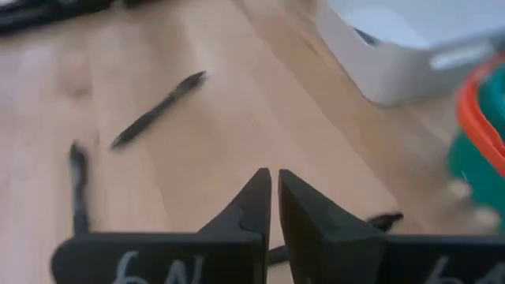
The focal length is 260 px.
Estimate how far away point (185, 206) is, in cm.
22.7
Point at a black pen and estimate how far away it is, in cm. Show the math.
Pixel: (192, 81)
Edges: (111, 148), (204, 71)
Span in pixels = √((204 - 111)² + (148 - 71)²) = 121 px
True span ≈ 14.0 cm
Distance from the camera = focal length × true span / span in pixels = 260 × 14.0 / 121 = 30.1 cm
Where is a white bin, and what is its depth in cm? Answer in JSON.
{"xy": [405, 36], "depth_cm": 33.4}
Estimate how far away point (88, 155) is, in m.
0.27
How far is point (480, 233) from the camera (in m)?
0.20
